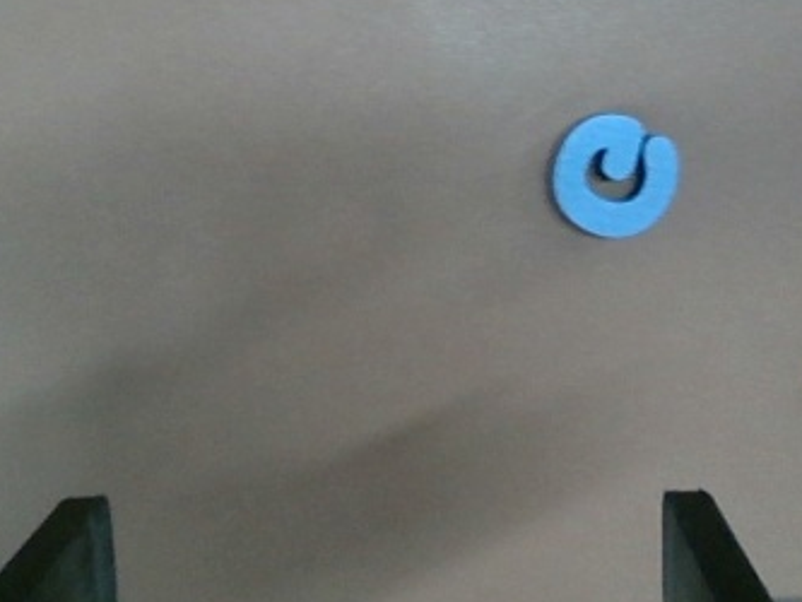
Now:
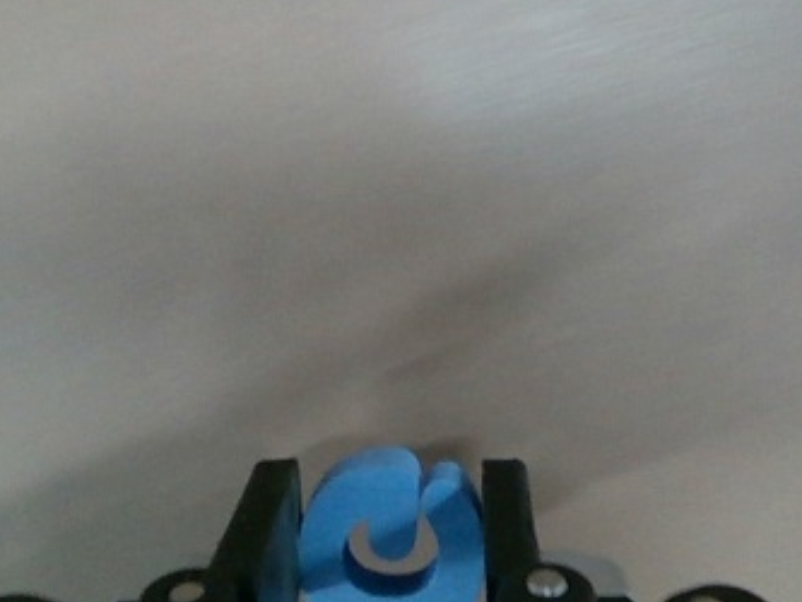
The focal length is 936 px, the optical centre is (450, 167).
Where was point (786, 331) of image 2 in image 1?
[672, 95]
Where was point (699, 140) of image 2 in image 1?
out of view
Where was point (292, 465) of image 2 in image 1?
on the gripper
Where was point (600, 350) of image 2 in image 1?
[537, 104]
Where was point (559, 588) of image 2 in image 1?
on the gripper
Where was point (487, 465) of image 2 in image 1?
on the gripper
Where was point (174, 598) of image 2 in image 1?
on the gripper
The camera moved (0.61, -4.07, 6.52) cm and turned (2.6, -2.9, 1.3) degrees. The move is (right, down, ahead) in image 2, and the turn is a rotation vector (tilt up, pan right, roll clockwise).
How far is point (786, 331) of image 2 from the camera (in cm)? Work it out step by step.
In image 1: (672, 95)
Lens distortion: small
Corrected for the turn = (672, 95) rotated by (-2.6, 2.9, -1.3) degrees = (721, 131)
Disparity in y = 131 - 331 = -200 px
Pixels from centre = 131 - 167 = -36 px
Depth = (focal length × move down - pixels from centre × move ahead) / disparity = (936 × (-4.07) - (-36) × 6.52) / (-200) = (-3809.52 - (-234.72)) / (-200) = -3574.8 / (-200) = 17.9 cm
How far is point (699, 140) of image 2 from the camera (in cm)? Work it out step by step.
In image 1: out of view, so can't triangulate
Depth ≈ 17.5 cm
